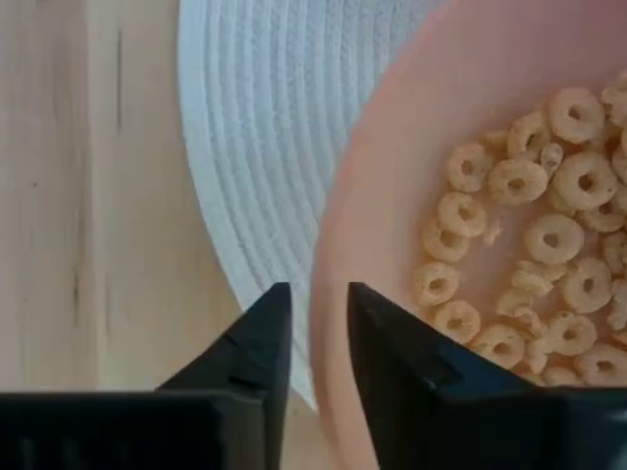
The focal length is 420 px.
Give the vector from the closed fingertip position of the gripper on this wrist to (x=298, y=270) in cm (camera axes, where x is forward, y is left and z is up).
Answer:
(4.3, 0.9, 0.6)

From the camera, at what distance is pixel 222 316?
0.157m

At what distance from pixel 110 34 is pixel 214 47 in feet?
0.120

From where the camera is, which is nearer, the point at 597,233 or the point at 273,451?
the point at 273,451

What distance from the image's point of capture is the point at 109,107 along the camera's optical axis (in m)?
0.144

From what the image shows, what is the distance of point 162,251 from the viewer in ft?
0.500

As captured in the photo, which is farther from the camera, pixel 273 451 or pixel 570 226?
pixel 570 226

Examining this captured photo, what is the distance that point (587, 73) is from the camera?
14.1cm

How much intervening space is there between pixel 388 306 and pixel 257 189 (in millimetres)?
75

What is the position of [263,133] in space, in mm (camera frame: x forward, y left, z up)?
(147, 18, 35)

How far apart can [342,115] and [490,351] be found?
0.308 feet

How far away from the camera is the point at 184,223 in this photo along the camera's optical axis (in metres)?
0.152

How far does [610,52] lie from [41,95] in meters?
0.190

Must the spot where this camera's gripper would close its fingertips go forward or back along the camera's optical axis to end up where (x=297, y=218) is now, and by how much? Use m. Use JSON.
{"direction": "forward", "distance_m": 0.041}

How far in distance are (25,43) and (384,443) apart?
0.547 ft

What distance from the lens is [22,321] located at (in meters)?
0.151

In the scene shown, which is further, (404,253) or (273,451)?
(404,253)

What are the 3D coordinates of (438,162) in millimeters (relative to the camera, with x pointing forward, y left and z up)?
(144, -41, 24)

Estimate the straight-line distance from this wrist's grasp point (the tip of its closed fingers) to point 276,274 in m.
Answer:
0.047

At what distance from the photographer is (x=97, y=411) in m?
0.033

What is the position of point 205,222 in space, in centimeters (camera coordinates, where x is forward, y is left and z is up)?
(15.2, 3.9, 0.4)

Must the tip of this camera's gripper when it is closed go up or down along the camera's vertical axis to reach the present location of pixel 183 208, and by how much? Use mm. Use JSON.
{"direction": "up", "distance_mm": 28}

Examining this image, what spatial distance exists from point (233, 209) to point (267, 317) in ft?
0.249

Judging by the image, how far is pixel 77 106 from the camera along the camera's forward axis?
14.4cm

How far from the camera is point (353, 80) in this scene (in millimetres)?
145
